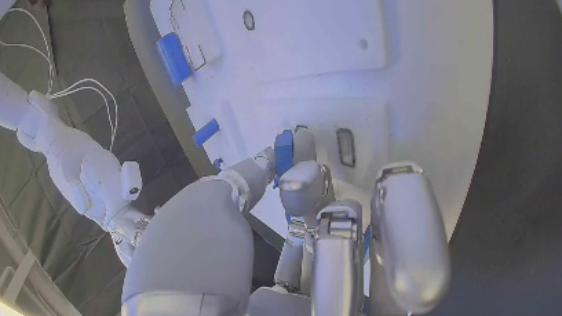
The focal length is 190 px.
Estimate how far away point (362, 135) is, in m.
0.102
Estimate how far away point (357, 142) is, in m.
0.107
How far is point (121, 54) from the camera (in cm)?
74.7
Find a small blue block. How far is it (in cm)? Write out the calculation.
Location: (171, 51)
Edge pixels: (165, 36), (183, 80)
Size in the image = sqrt((183 - 165)^2 + (80 - 36)^2) = 48 px
True size ≈ 5.7 cm
Distance = focal length * true size / size in the image = 190 * 5.7 / 48 = 22.6 cm
